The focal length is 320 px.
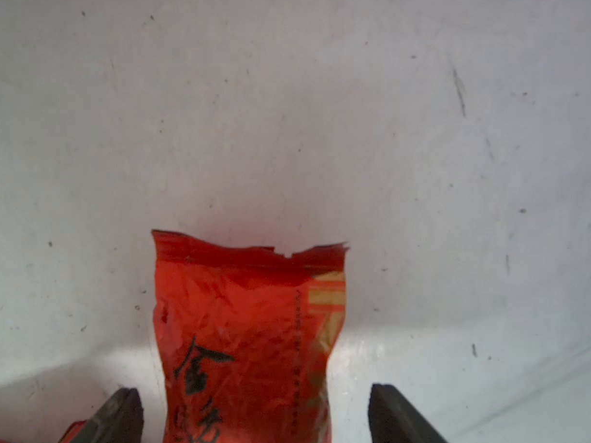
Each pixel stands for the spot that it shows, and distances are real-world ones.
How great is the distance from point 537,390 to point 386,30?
130 millimetres

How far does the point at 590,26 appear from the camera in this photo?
0.356ft

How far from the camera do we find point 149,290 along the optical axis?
102 mm

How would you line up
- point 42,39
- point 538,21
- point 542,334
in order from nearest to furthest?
point 42,39, point 538,21, point 542,334

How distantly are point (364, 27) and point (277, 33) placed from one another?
0.025 metres

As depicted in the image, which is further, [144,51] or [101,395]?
[101,395]

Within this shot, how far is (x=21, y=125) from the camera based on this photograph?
0.275 ft

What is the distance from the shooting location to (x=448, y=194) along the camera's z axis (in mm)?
112

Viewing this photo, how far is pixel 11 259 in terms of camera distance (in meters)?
0.091

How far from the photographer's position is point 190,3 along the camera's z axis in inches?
3.42

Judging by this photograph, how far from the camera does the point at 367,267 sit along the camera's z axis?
114 millimetres

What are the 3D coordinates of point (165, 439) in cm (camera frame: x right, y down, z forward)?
(-3.6, 5.6, 8.6)

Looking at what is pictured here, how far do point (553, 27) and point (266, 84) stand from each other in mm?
84

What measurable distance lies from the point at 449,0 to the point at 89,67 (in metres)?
0.105

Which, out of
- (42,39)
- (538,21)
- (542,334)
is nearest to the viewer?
(42,39)

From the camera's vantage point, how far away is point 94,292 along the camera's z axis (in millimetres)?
99

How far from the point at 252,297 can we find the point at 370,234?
47 millimetres

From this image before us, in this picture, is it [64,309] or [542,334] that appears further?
[542,334]

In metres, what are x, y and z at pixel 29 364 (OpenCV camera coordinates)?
(-0.092, 0.046, 0.100)

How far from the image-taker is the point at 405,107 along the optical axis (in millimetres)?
104

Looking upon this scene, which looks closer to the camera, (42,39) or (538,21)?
(42,39)

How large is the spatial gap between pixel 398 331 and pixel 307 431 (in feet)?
0.165

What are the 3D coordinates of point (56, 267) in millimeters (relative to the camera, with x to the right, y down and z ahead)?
(-77, 14, 94)
